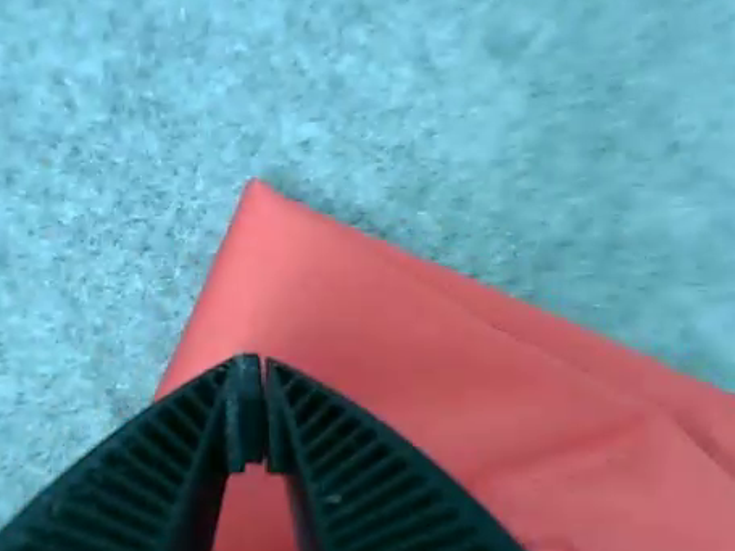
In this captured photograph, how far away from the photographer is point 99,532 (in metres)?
0.086

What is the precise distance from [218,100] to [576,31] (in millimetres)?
82

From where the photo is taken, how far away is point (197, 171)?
0.152 metres

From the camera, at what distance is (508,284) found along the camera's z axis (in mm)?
183

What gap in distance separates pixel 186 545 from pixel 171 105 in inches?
3.51

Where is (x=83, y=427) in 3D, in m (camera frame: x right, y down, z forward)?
(-0.063, 0.034, 0.159)

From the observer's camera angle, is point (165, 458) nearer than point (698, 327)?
Yes

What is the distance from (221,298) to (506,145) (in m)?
0.074

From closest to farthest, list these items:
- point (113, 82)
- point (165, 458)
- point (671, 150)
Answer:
point (165, 458) → point (113, 82) → point (671, 150)

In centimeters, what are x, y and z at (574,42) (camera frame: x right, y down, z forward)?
(4.6, -5.2, 16.9)

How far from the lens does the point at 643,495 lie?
0.542ft

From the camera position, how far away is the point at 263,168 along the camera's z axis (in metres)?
0.156

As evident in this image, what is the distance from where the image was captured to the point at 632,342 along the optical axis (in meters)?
0.199

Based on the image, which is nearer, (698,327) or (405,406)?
(405,406)

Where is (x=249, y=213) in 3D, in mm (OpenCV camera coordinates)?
(-26, -13, 157)

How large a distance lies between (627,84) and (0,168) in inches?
5.50

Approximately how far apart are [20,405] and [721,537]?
153mm

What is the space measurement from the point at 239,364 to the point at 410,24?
8.2 centimetres

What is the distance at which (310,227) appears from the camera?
0.157 metres

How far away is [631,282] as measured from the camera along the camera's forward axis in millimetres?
194

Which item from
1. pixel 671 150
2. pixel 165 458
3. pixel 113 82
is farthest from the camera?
pixel 671 150

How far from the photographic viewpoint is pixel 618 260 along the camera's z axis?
0.625 feet
